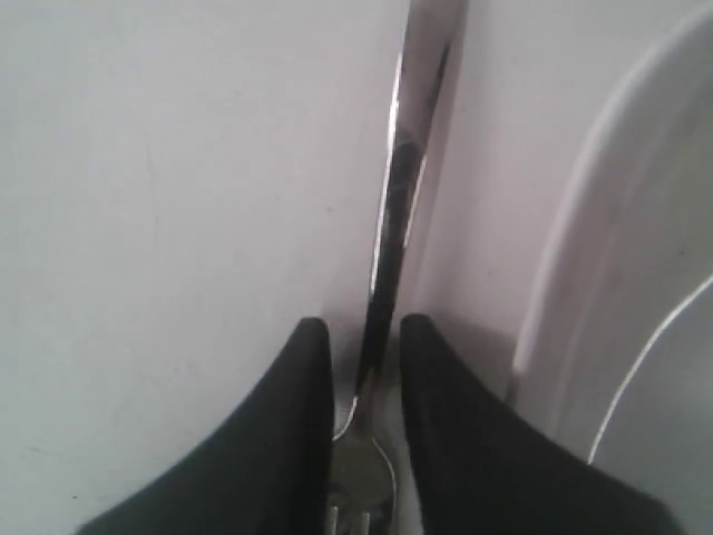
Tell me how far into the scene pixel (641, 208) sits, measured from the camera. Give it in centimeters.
11.7

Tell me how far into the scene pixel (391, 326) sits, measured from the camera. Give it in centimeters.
12.2

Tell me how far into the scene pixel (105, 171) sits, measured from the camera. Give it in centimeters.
12.4

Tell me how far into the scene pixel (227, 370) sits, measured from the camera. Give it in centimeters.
12.6

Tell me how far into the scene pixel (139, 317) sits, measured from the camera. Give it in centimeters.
12.7

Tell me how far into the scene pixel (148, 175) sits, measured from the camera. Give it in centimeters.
12.3

